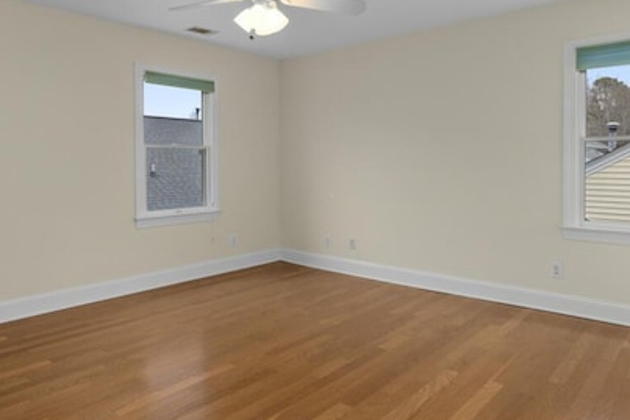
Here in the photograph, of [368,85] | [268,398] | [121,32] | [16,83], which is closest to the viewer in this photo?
[268,398]

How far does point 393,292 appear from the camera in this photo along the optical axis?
15.3 feet

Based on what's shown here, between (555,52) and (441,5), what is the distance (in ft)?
3.21

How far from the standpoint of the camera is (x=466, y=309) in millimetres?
4174

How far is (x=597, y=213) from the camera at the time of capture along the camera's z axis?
157 inches

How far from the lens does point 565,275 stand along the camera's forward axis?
162 inches

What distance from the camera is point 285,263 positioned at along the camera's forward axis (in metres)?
5.93

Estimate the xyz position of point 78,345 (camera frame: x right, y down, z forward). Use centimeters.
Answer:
(-161, 92, 315)

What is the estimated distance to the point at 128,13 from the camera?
396 cm

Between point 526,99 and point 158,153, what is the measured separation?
340 centimetres

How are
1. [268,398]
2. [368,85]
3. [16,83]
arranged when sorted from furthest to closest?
1. [368,85]
2. [16,83]
3. [268,398]

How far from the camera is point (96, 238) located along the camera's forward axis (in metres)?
4.19

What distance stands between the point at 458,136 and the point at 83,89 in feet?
11.2

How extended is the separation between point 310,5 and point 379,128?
233 centimetres

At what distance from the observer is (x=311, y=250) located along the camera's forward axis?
580cm

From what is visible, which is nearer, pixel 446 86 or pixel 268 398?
pixel 268 398

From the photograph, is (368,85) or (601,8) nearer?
(601,8)

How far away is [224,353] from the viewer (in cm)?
309

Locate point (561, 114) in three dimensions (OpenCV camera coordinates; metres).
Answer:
(1.95, -0.76, 4.02)

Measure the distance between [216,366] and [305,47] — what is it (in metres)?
3.70

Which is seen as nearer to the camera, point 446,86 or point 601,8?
point 601,8

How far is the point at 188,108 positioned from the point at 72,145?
53.8 inches

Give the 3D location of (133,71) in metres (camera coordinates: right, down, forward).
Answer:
(-1.72, -1.32, 4.38)
